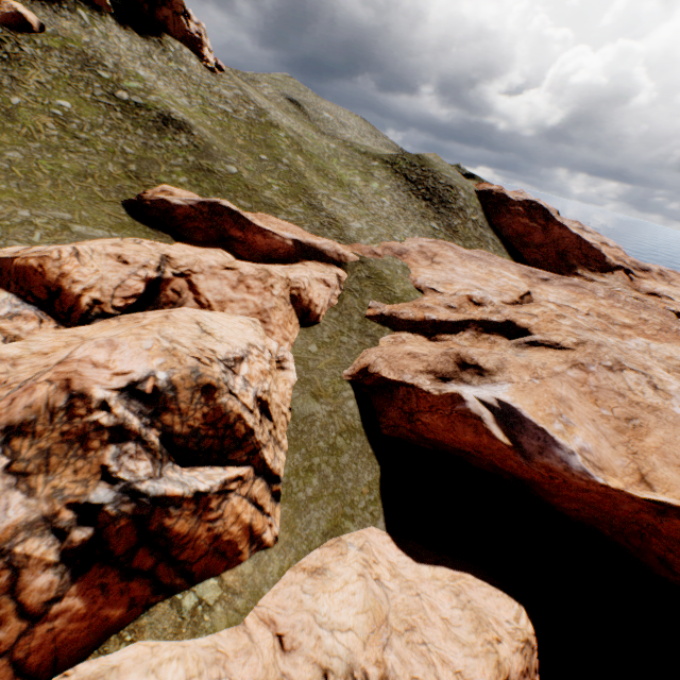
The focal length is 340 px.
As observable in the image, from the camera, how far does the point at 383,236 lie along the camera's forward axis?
38.0 meters

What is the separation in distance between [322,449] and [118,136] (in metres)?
33.3

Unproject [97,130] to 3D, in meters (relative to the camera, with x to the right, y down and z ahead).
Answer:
(-21.56, -18.63, 30.19)

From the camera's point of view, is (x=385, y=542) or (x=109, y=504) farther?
(x=385, y=542)

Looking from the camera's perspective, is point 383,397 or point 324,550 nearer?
point 324,550

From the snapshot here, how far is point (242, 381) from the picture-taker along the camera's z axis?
593 inches

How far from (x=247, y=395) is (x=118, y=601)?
771 cm

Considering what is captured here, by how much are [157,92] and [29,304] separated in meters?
32.3

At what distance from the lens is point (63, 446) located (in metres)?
10.5

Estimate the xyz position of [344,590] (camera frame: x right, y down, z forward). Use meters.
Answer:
(0.19, 9.69, 13.17)

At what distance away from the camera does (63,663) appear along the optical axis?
31.8ft

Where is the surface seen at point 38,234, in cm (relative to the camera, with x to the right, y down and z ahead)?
(-1848, -649, 2086)

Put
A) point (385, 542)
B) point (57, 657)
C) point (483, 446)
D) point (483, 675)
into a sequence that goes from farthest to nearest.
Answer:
point (483, 446) → point (385, 542) → point (483, 675) → point (57, 657)

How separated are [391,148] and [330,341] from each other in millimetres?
71668

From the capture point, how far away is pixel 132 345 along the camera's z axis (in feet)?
44.5

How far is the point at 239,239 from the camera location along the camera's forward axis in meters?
27.4

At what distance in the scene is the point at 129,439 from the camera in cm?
1143

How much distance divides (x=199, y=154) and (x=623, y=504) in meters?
42.4

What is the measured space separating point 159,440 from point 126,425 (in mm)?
1377

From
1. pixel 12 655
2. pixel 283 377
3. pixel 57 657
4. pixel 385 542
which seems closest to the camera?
pixel 12 655

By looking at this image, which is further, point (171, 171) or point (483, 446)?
point (171, 171)

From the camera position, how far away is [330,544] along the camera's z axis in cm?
1579

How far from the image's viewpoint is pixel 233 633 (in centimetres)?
1188
